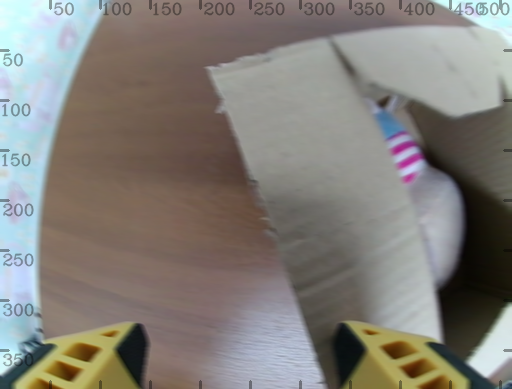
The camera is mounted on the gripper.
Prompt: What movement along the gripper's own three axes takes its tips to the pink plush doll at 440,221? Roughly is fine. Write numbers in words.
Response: Right by fourteen centimetres, up by zero centimetres, forward by seven centimetres

